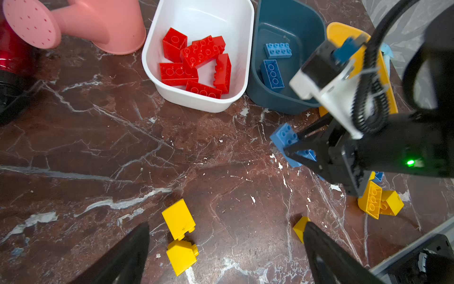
the white rounded plastic tub at (194, 100) distance from fingertips - 19.6 centimetres.
